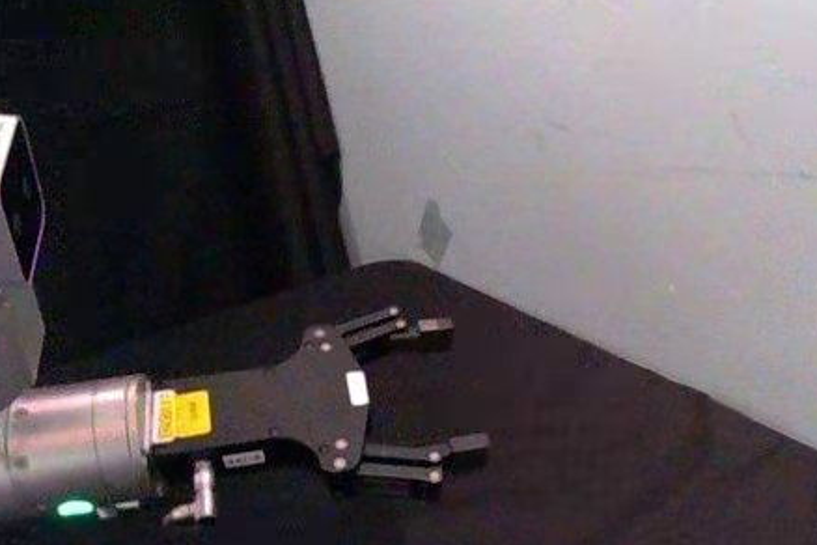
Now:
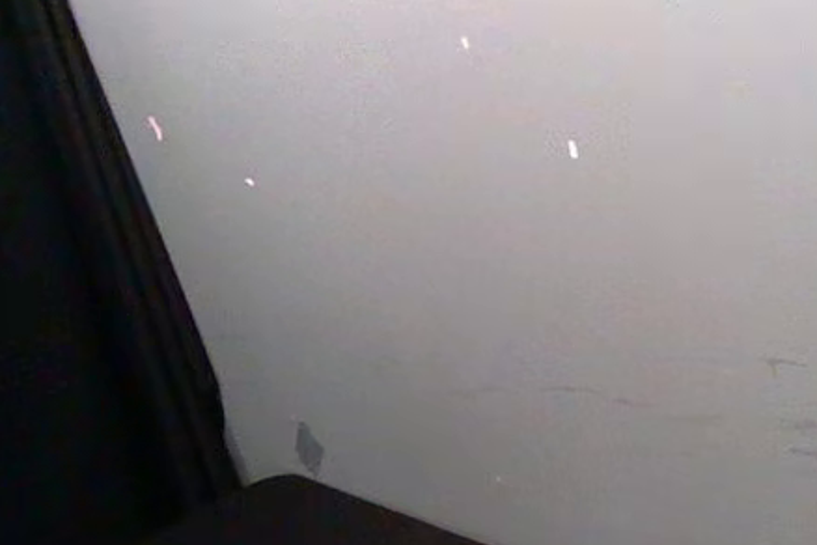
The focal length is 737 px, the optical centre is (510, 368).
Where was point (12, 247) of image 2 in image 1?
out of view
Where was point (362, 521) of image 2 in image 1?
[490, 319]
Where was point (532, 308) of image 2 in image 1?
[786, 55]
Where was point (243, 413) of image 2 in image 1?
[364, 185]
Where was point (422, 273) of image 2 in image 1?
[629, 3]
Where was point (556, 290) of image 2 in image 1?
out of view
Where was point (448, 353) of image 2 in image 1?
[641, 118]
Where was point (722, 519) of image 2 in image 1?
out of view
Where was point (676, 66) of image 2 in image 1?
out of view
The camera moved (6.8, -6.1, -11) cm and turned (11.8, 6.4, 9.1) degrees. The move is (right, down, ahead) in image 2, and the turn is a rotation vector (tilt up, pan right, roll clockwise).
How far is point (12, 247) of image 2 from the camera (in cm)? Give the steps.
Same point in image 1: out of view, so can't triangulate
Depth ~ 88.5 cm
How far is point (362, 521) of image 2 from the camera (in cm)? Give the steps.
Same point in image 1: (490, 319)
Lens distortion: small
With the camera's turn undone = (490, 319) rotated by (-11.8, -6.4, -9.1) degrees = (411, 482)
Shift in x = 411 - 362 = 49 px
Pixels from centre = 411 - 510 = -99 px
Depth = (focal length * move right - pixels from centre * move ahead) / shift = (737 * 6.8 - (-99) * (-11)) / 49 = (5011.6 - 1089) / 49 = 3922.6 / 49 = 80.1 cm
